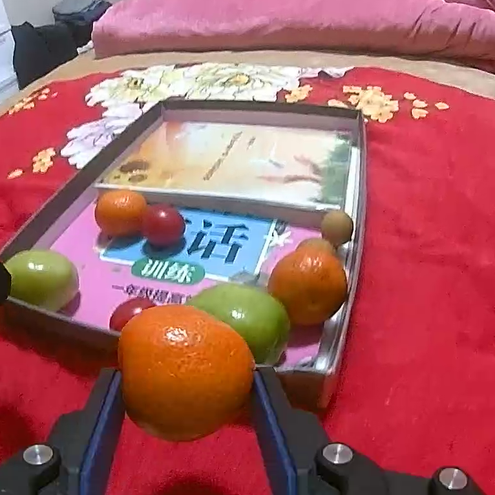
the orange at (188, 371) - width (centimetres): 3.6
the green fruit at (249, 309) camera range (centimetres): 18.0
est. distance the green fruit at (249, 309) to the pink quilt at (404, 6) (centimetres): 72.5
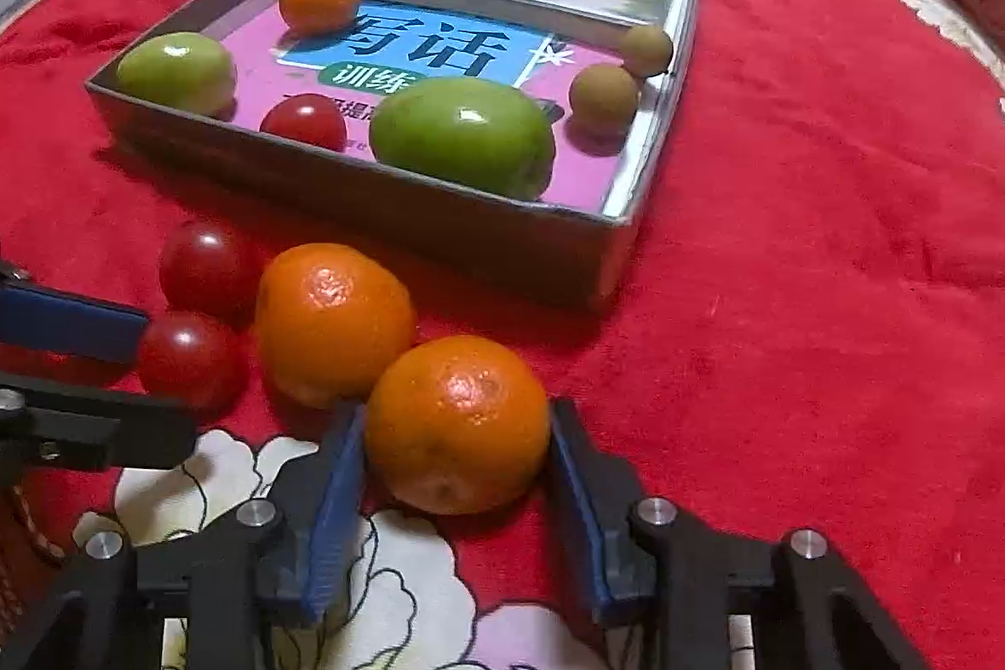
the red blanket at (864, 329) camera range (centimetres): 12.4
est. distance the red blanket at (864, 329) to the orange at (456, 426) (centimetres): 12.7
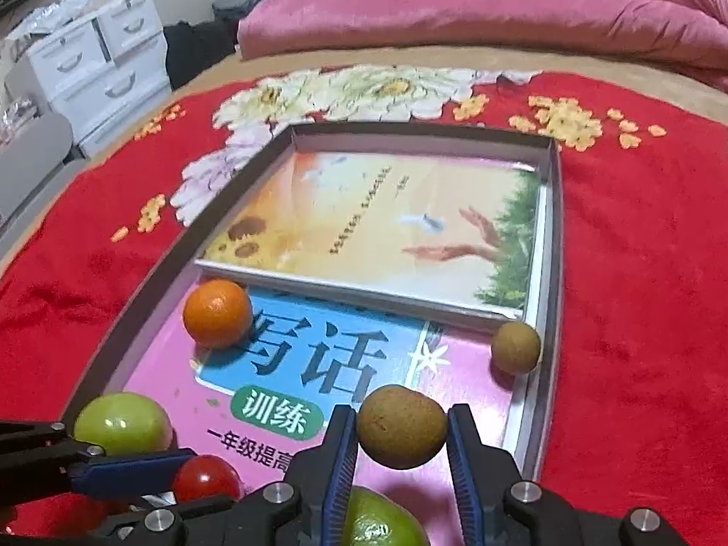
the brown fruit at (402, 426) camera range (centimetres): 10.9
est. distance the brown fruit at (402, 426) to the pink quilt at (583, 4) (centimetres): 66.3
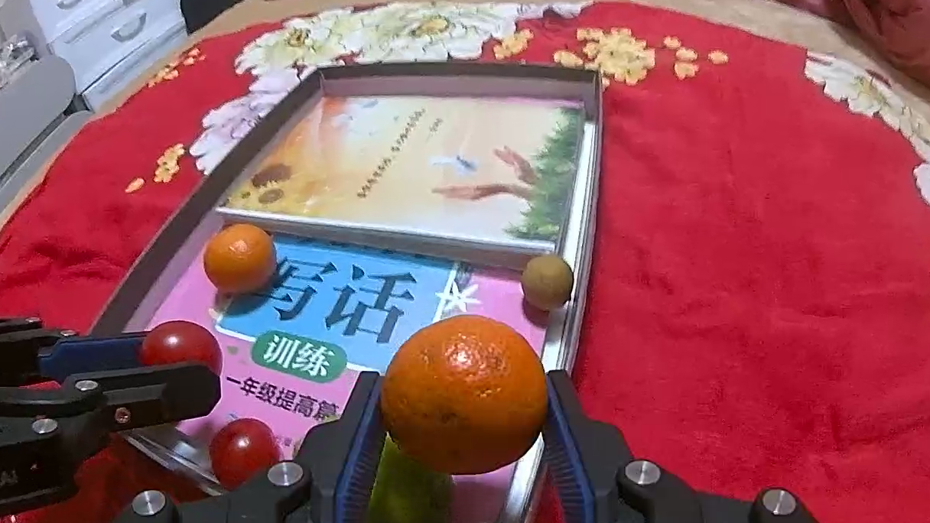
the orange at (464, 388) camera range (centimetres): 9.8
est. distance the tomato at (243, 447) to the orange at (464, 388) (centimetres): 10.3
